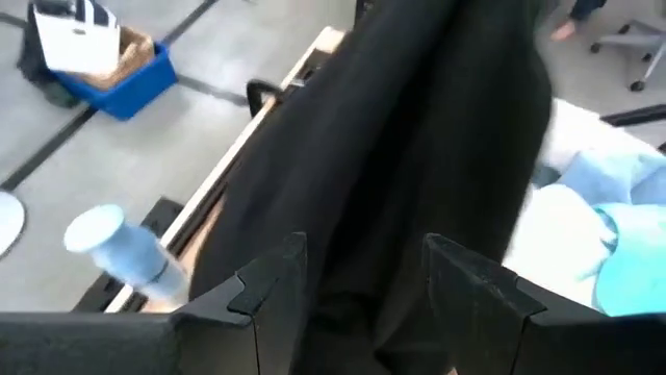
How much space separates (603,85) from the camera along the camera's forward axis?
6.727 feet

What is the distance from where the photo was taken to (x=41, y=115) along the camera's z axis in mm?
1928

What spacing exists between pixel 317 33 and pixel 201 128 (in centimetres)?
116.8

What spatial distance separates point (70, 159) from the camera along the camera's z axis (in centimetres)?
176.5

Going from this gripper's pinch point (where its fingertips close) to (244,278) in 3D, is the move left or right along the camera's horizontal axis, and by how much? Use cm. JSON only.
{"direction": "left", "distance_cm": 3.0}

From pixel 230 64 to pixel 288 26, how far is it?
583mm

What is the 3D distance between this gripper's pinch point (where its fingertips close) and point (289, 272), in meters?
0.04

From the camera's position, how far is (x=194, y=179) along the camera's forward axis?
1738 millimetres

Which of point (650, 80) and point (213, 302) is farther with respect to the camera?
point (650, 80)

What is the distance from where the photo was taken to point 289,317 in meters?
0.07

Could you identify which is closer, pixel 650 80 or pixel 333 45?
pixel 333 45

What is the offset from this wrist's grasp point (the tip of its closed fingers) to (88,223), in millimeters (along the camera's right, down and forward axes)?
(-254, 13, 219)

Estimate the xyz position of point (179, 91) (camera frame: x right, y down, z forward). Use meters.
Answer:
(-0.976, -0.623, 2.086)

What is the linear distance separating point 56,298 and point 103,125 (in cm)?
99.1

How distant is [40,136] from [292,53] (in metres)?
1.57

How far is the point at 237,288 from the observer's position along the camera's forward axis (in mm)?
68

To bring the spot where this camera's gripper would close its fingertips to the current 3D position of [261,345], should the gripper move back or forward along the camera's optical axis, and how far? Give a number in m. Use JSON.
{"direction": "back", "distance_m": 0.052}

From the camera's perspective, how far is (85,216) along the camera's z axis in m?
0.33

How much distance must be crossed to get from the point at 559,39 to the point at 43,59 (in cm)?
313.9

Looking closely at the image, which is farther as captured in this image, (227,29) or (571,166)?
(227,29)

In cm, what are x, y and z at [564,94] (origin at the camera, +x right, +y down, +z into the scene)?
(136.6, -57.9, 199.4)

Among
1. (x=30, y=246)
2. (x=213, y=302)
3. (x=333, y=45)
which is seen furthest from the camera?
(x=30, y=246)

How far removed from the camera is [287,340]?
0.243 ft

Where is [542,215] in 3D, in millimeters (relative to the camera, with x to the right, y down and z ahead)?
(238, 28, 385)

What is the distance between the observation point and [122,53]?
1806 mm

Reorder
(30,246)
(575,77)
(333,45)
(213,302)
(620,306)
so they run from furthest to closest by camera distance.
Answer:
(575,77) → (30,246) → (333,45) → (620,306) → (213,302)

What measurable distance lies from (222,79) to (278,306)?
91.88 inches
